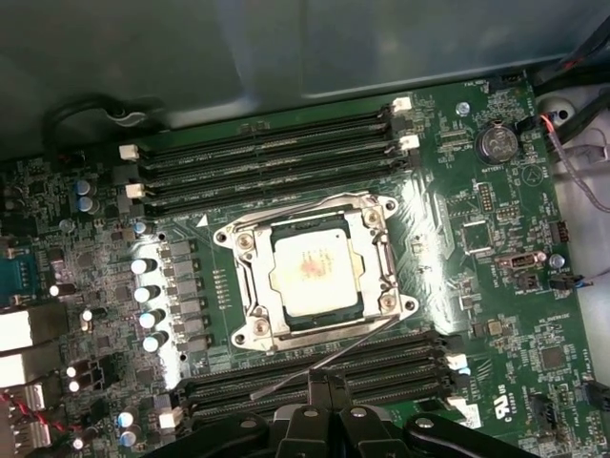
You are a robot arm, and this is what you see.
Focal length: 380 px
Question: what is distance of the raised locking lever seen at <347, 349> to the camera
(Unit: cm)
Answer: 20.3 cm.

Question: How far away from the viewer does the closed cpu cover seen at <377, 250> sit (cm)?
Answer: 20.2 cm.

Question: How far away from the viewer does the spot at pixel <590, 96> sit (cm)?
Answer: 23.4 cm.

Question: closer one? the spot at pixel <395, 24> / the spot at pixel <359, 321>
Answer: The spot at pixel <395, 24>.

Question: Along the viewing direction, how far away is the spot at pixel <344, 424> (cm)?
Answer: 10.4 cm.

